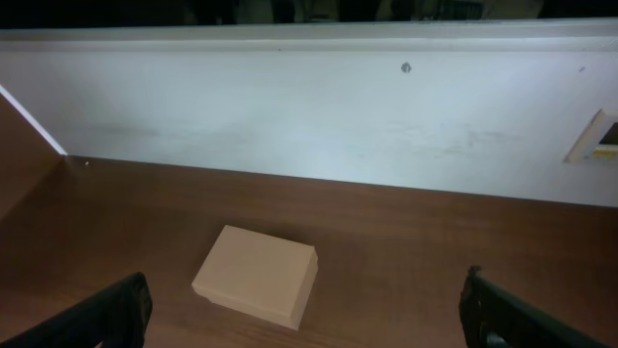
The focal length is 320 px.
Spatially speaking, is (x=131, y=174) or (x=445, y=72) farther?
(x=131, y=174)

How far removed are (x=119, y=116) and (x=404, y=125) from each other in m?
0.738

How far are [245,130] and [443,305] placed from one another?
0.576 metres

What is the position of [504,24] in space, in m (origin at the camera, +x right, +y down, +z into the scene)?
(0.307, -0.235, 0.497)

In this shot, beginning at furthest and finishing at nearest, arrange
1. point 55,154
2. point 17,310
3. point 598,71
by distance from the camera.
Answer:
1. point 55,154
2. point 17,310
3. point 598,71

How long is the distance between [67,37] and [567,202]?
1206mm

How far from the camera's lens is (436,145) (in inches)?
27.12

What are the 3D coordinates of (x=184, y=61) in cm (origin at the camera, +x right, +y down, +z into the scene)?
(-26.6, -24.1, 67.0)

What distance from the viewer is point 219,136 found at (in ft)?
2.691

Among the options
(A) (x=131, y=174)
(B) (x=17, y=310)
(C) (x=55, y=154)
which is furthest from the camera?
(C) (x=55, y=154)

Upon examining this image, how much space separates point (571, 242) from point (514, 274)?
15.7 cm

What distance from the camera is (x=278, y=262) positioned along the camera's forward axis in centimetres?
59.1

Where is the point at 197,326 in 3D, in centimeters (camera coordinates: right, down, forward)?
(-22.2, 30.4, 62.5)

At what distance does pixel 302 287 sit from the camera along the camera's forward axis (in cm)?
56.9

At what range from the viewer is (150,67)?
702 millimetres

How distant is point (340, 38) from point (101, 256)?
29.02 inches

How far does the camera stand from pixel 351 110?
671 mm

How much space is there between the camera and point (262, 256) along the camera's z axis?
602 mm

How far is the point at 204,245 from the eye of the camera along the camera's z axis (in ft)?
2.464

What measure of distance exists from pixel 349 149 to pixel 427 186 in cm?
22.1

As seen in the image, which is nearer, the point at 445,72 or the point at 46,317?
the point at 445,72

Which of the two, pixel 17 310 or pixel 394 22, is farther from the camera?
pixel 17 310

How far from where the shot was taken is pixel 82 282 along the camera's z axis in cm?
71.3
